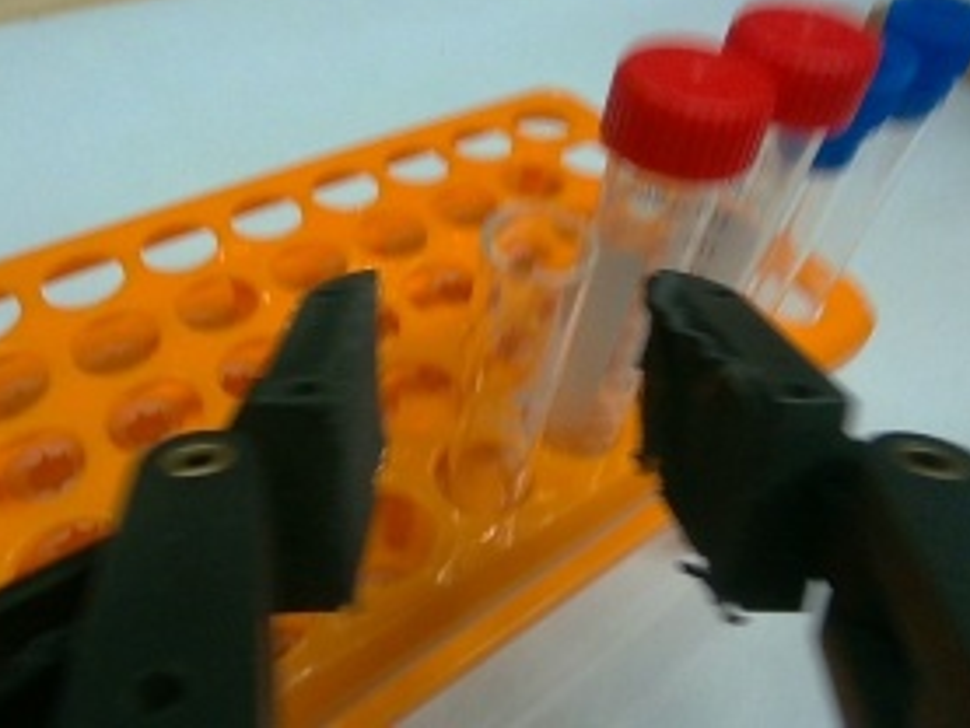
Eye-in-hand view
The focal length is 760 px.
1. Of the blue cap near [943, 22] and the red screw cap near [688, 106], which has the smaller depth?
red screw cap
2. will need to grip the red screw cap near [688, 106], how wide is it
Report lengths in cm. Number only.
1.9
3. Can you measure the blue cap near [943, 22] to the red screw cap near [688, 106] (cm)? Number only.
7.1
